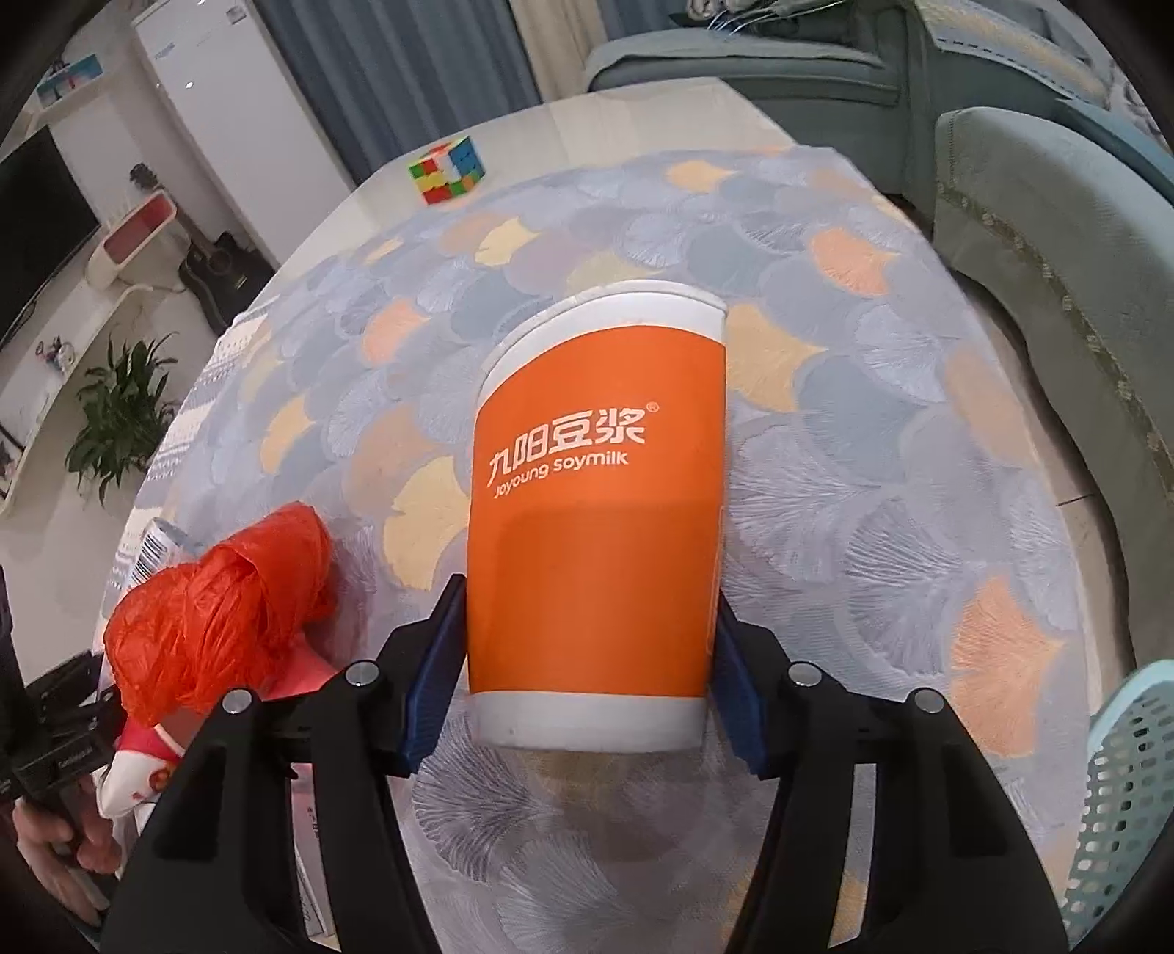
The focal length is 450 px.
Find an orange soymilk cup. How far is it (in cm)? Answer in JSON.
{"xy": [599, 515], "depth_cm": 8.8}
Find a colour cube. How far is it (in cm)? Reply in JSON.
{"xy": [448, 172], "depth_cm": 38.0}
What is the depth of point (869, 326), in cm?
16.1
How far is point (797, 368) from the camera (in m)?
0.160
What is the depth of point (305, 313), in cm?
31.8
